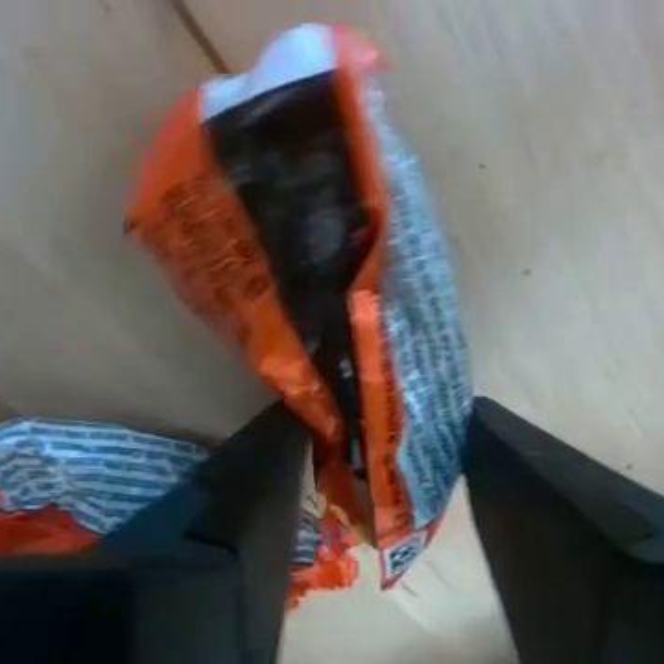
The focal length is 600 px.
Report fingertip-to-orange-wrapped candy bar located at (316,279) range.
roughly 0.046 m
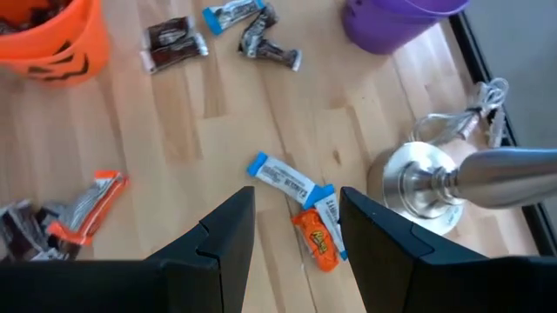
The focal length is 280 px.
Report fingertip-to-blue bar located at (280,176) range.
roughly 0.235 m
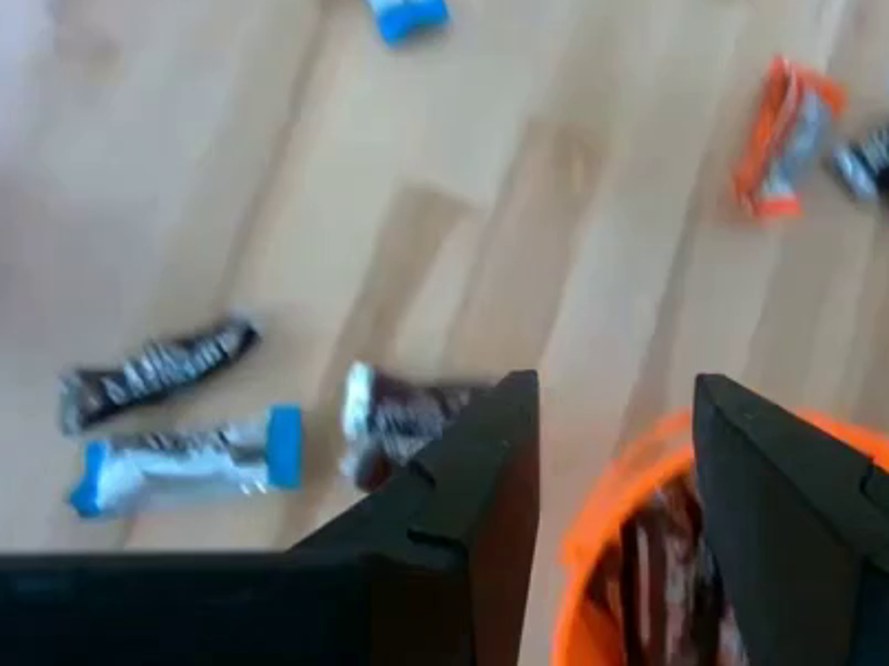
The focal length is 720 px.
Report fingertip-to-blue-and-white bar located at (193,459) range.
roughly 0.237 m
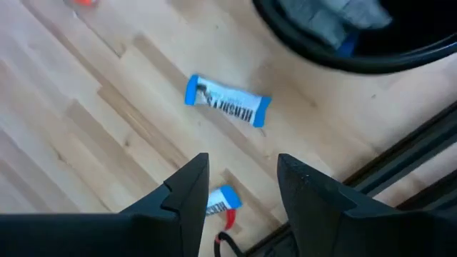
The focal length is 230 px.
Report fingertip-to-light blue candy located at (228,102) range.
roughly 0.141 m
